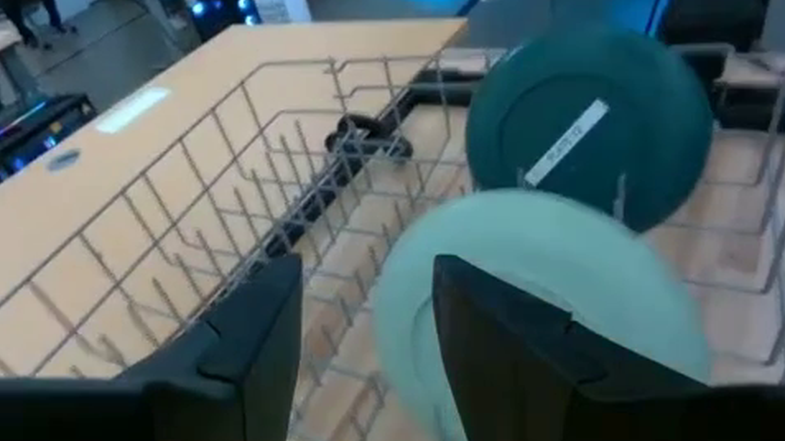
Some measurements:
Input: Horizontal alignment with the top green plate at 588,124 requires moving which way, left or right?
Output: Right, that's it.
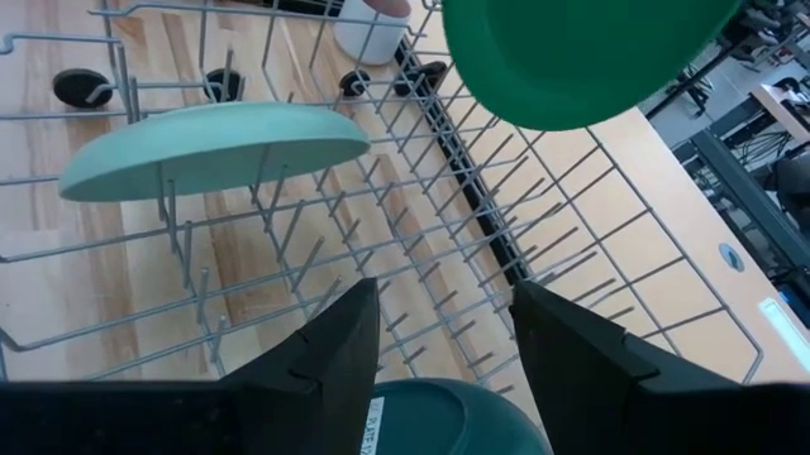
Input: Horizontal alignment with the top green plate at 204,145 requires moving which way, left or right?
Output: Left, that's it.
